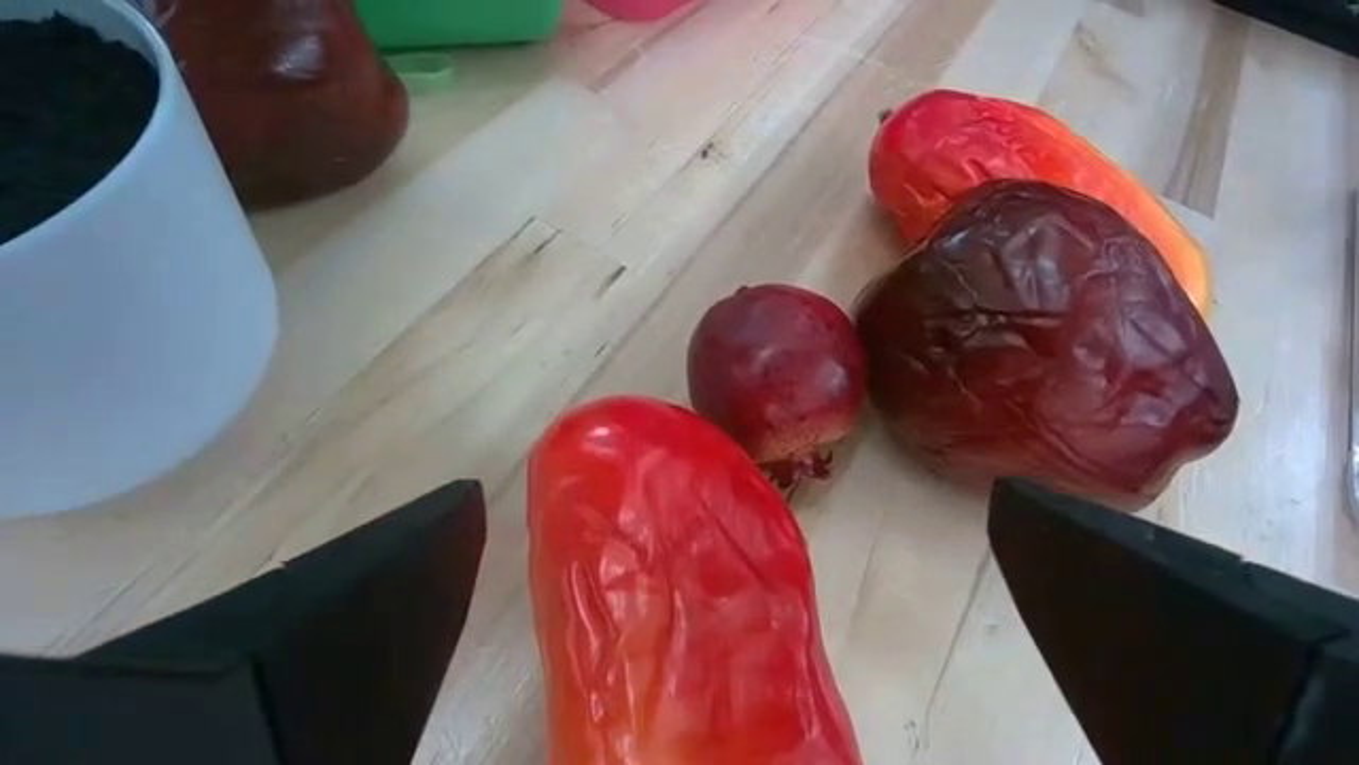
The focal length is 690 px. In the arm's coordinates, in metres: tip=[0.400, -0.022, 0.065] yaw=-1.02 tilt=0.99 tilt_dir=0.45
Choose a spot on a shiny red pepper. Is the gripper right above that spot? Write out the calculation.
Shiny red pepper: at (680, 596)
Going straight down, the gripper lands at: (725, 555)
Offset right in the image ≈ -0.008 m
Offset up in the image ≈ -0.007 m
Image right, in the arm's axes = (cos(yaw), sin(yaw)) = (cos(-1.02), sin(-1.02)) = (0.523, -0.852)
Image up, in the arm's axes = (-sin(yaw), cos(yaw)) = (0.852, 0.523)
Move = offset right × image right + offset up × image up = -0.008 × (0.523, -0.852) + (-0.007) × (0.852, 0.523) = (-0.010, 0.003) m
Goal = tip + move = (0.400, -0.022) + (-0.010, 0.003) = (0.390, -0.019) m
Distance to move = √((-0.010)² + 0.003²) = 0.010 m
Lined up (within 0.02 m)? 0.010 < 0.02, so yes
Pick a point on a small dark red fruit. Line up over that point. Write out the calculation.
Small dark red fruit: at (780, 377)
Going straight down, the gripper lands at: (725, 555)
Offset right in the image ≈ 0.019 m
Offset up in the image ≈ 0.053 m
Image right, in the arm's axes = (cos(yaw), sin(yaw)) = (cos(-1.02), sin(-1.02)) = (0.523, -0.852)
Image up, in the arm's axes = (-sin(yaw), cos(yaw)) = (0.852, 0.523)
Move = offset right × image right + offset up × image up = 0.019 × (0.523, -0.852) + 0.053 × (0.852, 0.523) = (0.055, 0.012) m
Goal = tip + move = (0.400, -0.022) + (0.055, 0.012) = (0.455, -0.010) m
Distance to move = √(0.055² + 0.012²) = 0.056 m
Lined up already (within 0.02 m)? 0.056 ≥ 0.02, so no
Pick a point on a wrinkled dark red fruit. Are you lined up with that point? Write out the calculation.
Wrinkled dark red fruit: at (1041, 343)
Going straight down, the gripper lands at: (725, 555)
Offset right in the image ≈ 0.072 m
Offset up in the image ≈ 0.051 m
Image right, in the arm's axes = (cos(yaw), sin(yaw)) = (cos(-1.02), sin(-1.02)) = (0.523, -0.852)
Image up, in the arm's axes = (-sin(yaw), cos(yaw)) = (0.852, 0.523)
Move = offset right × image right + offset up × image up = 0.072 × (0.523, -0.852) + 0.051 × (0.852, 0.523) = (0.081, -0.035) m
Goal = tip + move = (0.400, -0.022) + (0.081, -0.035) = (0.481, -0.057) m
Distance to move = √(0.081² + (-0.035)²) = 0.088 m
Lined up (within 0.02 m)? 0.088 ≥ 0.02, so no
